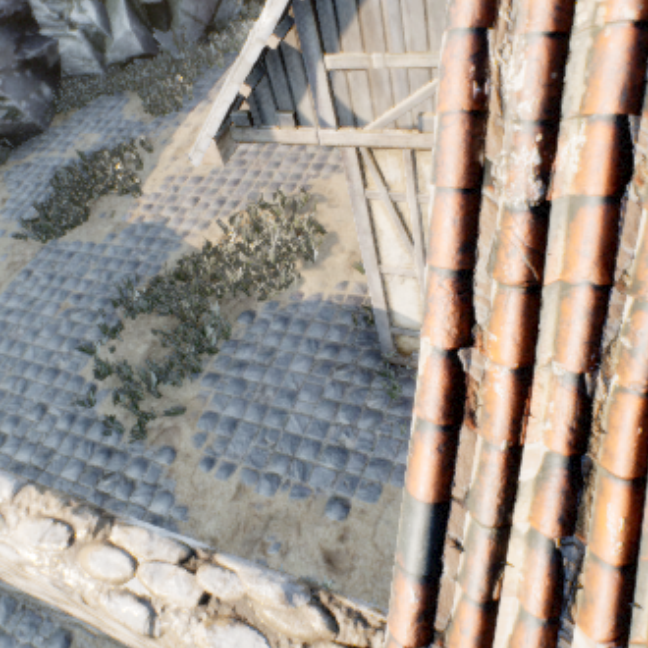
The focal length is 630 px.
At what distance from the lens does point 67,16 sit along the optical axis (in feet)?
41.9

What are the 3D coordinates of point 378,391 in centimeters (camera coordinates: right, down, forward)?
(54, 71, 683)

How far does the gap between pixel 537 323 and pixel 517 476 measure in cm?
43

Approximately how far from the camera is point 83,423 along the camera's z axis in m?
7.30

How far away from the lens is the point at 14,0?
12.8m

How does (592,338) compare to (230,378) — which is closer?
(592,338)

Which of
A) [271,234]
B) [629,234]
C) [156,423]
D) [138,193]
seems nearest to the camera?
[629,234]

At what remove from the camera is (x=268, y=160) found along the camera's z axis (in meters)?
10.0

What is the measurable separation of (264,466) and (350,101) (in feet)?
12.4

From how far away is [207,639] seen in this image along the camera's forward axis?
258 cm

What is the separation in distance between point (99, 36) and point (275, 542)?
1161 centimetres

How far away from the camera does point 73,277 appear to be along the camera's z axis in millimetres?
9094

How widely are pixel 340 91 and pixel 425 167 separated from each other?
0.93 metres

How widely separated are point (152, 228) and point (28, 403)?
3.25m

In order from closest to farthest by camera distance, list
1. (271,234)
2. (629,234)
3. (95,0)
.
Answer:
(629,234) < (271,234) < (95,0)

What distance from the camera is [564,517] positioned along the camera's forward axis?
1723 millimetres

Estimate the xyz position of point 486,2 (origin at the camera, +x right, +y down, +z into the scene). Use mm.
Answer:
(423, -860, 1687)

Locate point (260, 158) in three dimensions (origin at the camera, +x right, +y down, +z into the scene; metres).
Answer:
(-1.09, -2.73, 10.13)

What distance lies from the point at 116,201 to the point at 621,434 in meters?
9.79

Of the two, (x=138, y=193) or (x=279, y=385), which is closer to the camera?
(x=279, y=385)

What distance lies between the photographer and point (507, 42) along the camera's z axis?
1.72 metres

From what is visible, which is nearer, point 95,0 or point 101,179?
point 101,179

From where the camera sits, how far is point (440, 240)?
69.8 inches
